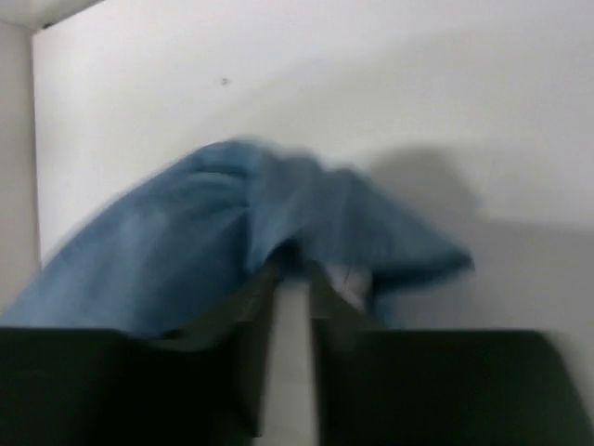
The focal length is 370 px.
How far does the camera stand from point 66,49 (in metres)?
0.608

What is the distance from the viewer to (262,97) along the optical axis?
36.9cm

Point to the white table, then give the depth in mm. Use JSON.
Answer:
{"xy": [390, 103], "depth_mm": 295}

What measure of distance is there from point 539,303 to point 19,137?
2.925ft

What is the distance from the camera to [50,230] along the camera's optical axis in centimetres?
70.2

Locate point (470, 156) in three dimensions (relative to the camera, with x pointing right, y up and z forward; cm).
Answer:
(11.9, 4.6, 26.4)

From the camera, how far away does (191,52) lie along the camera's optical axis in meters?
0.421

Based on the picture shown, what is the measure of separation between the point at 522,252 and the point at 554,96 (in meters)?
0.104

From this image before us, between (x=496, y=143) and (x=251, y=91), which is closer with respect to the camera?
(x=496, y=143)

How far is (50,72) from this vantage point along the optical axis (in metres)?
0.649

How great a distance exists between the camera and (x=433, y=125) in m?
0.277

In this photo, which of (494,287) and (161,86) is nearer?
(494,287)

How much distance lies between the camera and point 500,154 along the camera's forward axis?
0.832 ft

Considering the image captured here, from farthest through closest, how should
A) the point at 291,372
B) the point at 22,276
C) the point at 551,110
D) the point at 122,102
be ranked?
1. the point at 22,276
2. the point at 122,102
3. the point at 291,372
4. the point at 551,110

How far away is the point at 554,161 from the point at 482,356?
255mm

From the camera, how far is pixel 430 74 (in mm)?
276

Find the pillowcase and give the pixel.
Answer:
(187, 252)

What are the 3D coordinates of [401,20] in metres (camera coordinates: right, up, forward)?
(0.075, 0.157, 0.285)

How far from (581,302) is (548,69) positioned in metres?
0.152
